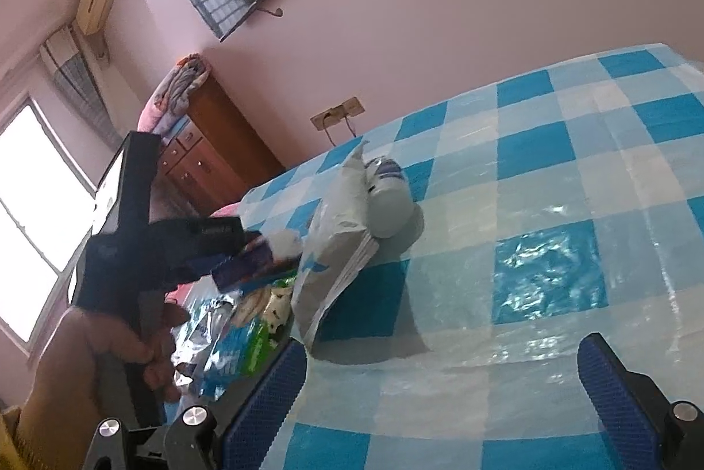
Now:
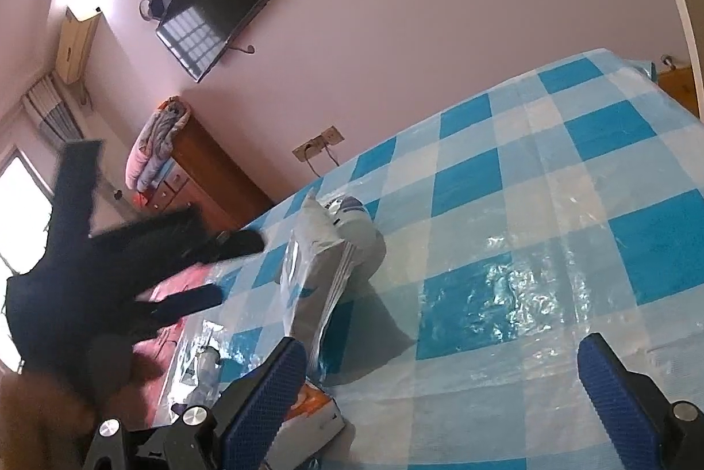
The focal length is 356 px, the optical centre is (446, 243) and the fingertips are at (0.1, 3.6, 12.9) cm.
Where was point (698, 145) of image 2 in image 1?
out of view
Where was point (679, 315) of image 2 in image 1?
out of view
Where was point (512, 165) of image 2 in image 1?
[583, 138]
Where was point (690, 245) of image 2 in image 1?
out of view
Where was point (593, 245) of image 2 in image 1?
[674, 221]
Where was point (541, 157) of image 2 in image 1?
[612, 134]
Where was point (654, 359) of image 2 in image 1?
out of view
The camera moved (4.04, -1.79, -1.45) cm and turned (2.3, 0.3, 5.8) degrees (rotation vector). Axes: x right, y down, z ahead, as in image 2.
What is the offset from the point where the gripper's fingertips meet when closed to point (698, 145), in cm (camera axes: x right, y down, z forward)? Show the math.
Same point in image 1: out of view, so can't triangulate
Depth by eye ≈ 17.0 cm
Right of the camera ≈ 15.3 cm
Down from the camera ≈ -6.0 cm
From the fingertips = (right, down, depth) − fingertips = (15.3, -6.0, 17.0) − (0.1, 3.6, 12.9) = (15.2, -9.6, 4.1) cm
Between the fingers? no
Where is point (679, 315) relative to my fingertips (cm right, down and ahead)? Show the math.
Same point in image 1: out of view, so can't triangulate
Depth by eye ≈ 12.3 cm
Right of the camera ≈ 9.7 cm
Down from the camera ≈ 3.0 cm
From the fingertips = (right, down, depth) − fingertips = (9.7, 3.0, 12.3) − (0.1, 3.6, 12.9) = (9.6, -0.6, -0.6) cm
Between the fingers? no
